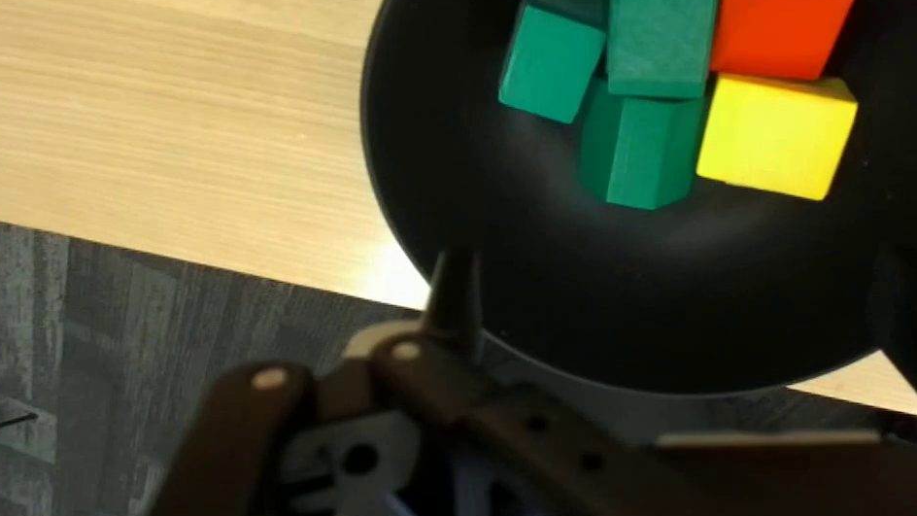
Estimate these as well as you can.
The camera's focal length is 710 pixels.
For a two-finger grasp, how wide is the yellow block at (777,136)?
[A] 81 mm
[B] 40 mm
B
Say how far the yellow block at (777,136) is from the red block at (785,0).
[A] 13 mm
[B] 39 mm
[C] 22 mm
B
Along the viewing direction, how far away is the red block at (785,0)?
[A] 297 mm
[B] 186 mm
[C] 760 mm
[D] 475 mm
B
